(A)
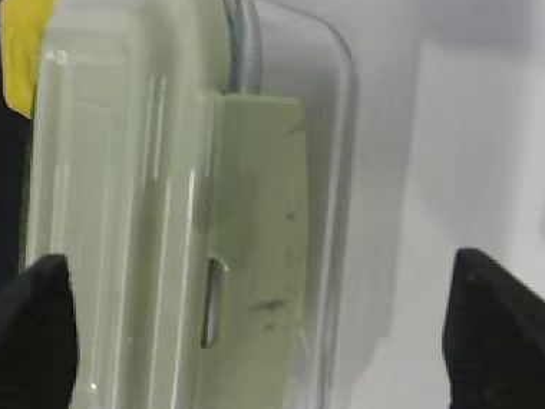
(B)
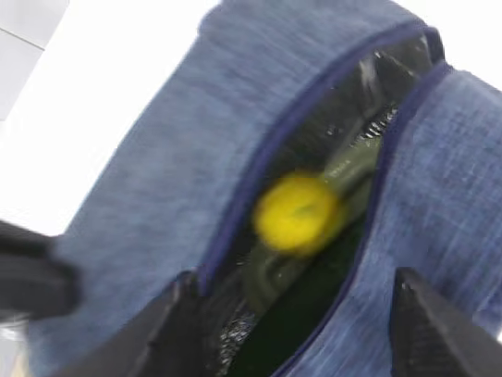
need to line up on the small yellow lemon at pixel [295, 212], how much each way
Right: 2mm, then up: 8mm

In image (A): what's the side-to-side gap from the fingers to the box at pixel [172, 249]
Left: 17mm

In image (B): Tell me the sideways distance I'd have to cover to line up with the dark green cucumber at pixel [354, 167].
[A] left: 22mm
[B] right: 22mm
B

